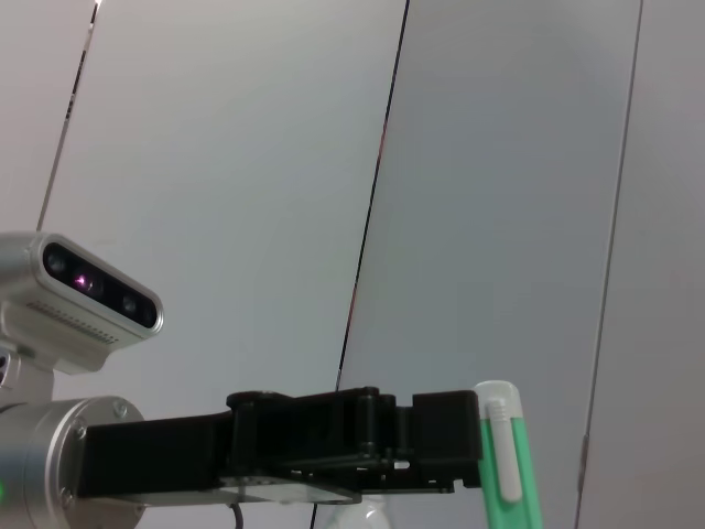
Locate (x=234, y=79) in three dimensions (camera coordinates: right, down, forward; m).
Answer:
(-0.159, -0.235, 0.846)

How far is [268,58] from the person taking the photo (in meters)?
0.869

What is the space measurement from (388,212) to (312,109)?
171mm

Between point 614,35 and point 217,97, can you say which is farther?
point 217,97

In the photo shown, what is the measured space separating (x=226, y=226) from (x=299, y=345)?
0.183 metres

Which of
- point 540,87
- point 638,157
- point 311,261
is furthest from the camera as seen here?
point 311,261

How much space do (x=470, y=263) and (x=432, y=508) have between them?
0.266 meters

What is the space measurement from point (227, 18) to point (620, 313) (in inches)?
23.19

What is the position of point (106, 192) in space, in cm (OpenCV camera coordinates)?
(-29.1, -8.5, 77.1)

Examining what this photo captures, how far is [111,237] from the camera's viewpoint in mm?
773

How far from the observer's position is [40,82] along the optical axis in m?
0.740

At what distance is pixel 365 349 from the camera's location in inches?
34.42

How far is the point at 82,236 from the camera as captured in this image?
757 mm

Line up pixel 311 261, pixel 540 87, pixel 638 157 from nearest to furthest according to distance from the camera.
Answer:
pixel 638 157
pixel 540 87
pixel 311 261

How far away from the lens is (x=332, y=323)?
2.971ft

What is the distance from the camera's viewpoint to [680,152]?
0.568m

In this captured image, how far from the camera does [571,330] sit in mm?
616

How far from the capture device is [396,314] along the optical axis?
32.97 inches

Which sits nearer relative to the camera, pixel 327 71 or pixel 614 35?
pixel 614 35

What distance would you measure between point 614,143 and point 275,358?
1.580 feet

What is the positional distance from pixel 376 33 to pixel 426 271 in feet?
1.204

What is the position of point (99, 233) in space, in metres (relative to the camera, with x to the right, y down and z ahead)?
(-0.297, -0.038, 0.766)
